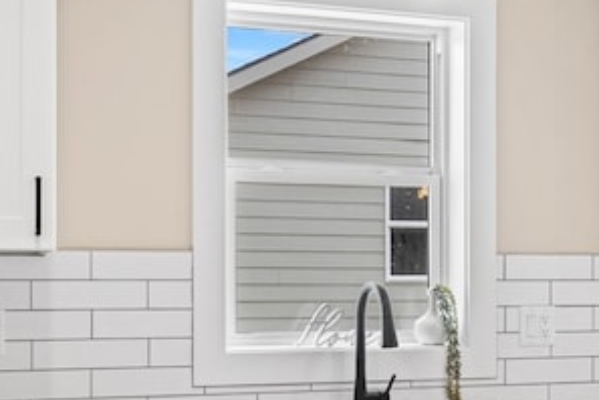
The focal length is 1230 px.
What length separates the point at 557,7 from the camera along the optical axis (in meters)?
3.83

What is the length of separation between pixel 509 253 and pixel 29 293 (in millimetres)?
1428

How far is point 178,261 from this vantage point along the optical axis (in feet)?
11.2

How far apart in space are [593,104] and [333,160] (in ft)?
2.82

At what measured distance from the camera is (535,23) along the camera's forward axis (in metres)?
3.81

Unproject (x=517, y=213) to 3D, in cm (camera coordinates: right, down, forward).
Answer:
(67, 4, 375)

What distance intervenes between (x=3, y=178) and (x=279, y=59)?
39.5 inches

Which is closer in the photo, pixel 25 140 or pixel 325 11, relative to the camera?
pixel 25 140

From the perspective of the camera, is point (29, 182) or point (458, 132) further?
point (458, 132)

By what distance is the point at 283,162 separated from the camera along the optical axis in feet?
11.9

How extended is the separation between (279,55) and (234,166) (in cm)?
36

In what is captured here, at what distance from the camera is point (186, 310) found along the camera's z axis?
134 inches

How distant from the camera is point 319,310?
363cm

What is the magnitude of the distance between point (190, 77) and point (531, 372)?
136 centimetres

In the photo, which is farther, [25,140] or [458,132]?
[458,132]

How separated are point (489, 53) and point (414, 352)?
36.7 inches

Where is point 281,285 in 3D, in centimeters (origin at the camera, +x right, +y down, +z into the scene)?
(-5, 25, 361)

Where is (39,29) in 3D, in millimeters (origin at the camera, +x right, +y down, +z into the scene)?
(-620, -406, 3015)

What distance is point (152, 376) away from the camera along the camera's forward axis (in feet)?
11.1

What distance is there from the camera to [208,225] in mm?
3433

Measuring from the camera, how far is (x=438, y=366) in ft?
11.9
